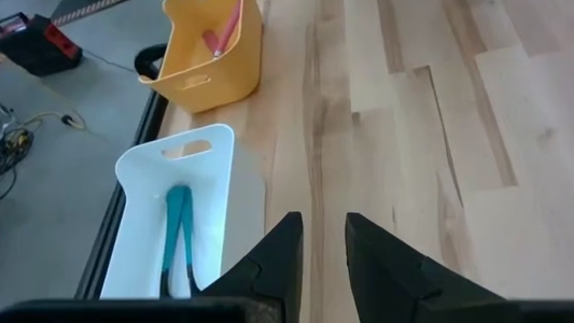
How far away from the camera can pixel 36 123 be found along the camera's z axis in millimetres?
2506

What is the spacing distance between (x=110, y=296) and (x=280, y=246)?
29.6 centimetres

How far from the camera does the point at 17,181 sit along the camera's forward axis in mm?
2202

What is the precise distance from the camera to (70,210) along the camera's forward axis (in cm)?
185.4

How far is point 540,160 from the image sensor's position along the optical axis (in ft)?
0.91

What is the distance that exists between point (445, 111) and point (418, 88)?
41 millimetres

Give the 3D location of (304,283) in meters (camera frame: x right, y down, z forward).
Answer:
(0.015, 0.105, 0.299)

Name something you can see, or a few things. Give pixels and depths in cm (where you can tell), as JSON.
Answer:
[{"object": "white bin", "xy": [221, 200]}, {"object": "orange bin", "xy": [214, 33], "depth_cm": 56.1}]

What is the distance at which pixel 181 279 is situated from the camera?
1.106ft

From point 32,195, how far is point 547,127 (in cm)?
247.7

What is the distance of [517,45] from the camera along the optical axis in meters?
0.34

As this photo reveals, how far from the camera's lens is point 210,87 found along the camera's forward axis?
427 millimetres

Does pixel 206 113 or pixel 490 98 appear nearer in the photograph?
pixel 490 98

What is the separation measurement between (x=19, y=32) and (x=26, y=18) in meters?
0.11

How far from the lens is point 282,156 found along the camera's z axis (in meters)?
0.38

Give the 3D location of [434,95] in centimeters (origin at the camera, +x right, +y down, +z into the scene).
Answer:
(14.9, -6.7, 35.0)

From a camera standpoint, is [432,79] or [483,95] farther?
[432,79]

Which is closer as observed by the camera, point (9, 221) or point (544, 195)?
point (544, 195)
